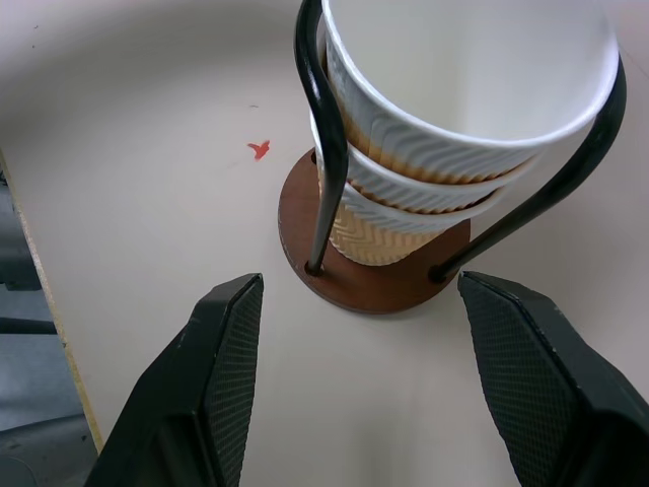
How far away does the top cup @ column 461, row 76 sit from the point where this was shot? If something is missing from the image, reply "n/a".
15.3 centimetres.

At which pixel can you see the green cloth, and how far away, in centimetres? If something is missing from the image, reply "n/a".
n/a

